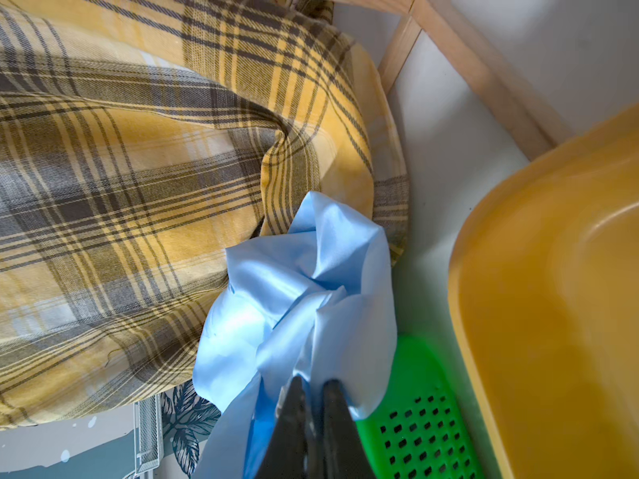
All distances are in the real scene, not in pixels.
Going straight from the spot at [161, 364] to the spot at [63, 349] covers 9.9 cm.
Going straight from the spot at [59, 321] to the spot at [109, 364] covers 9.1 cm.
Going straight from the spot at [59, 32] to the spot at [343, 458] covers 28.8 cm.
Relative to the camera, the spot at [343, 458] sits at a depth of 6.4 cm.
